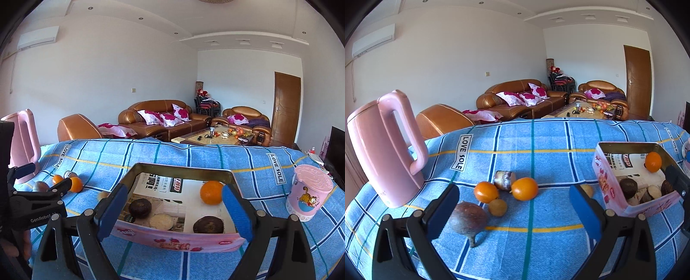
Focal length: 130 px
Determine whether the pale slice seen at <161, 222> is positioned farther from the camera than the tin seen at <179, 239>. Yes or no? yes
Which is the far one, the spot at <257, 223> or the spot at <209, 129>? the spot at <209, 129>
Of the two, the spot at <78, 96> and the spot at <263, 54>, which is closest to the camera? the spot at <78, 96>
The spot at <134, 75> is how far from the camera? roughly 242 cm
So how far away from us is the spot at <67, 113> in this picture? roughly 159 cm
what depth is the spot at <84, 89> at roughly 172 cm
